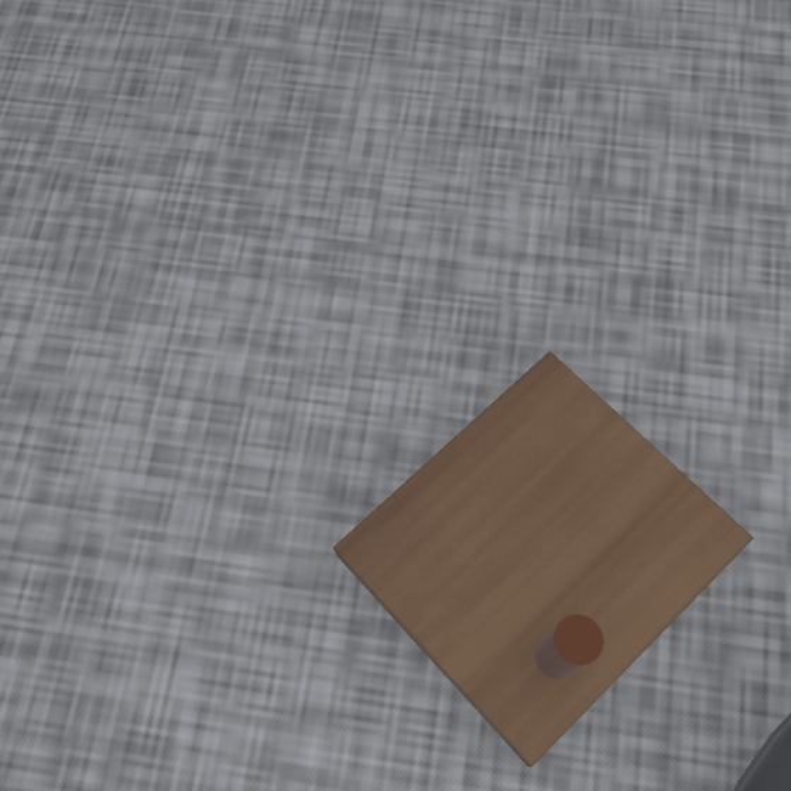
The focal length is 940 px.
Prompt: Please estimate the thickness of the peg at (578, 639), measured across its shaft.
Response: approximately 0.011m

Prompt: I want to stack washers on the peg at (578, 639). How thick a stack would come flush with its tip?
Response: approximately 0.044m

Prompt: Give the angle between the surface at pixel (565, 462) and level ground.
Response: approximately 0°

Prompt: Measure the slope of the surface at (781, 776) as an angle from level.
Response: approximately 34°

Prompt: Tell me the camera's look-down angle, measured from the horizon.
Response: approximately 69°

